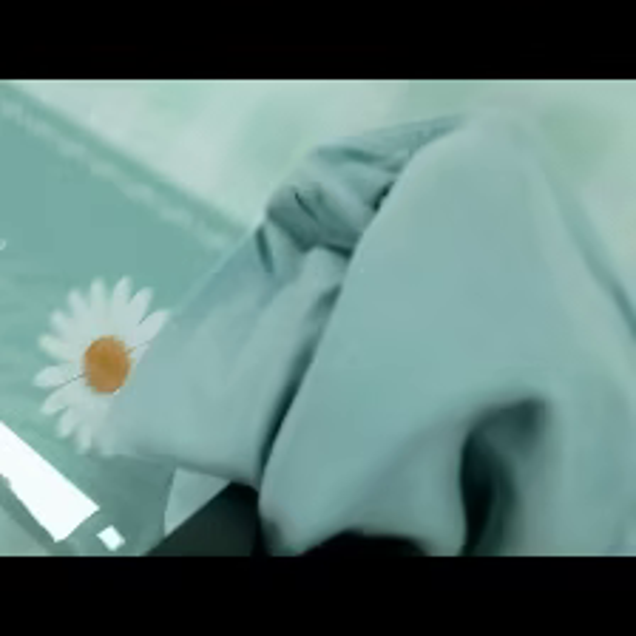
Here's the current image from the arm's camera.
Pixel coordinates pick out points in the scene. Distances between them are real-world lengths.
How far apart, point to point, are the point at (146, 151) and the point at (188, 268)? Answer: Roughly 9.8 cm in a straight line.
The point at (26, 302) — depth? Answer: It's about 47.8 cm away.
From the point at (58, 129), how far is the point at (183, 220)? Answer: 14.3 cm or so.
